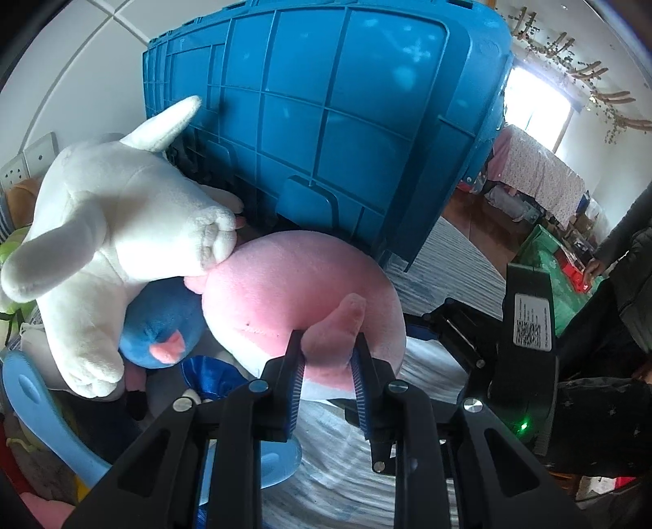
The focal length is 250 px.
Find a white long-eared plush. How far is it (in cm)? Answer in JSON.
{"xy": [114, 212], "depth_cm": 10.6}
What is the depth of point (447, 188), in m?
0.124
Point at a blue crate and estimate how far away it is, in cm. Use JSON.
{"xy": [326, 121], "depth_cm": 12.9}
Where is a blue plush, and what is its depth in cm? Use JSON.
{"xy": [162, 321], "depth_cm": 15.5}
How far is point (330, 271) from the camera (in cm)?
14.1
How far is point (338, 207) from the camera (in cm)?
16.5
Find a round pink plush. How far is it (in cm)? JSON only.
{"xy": [285, 285], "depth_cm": 13.1}
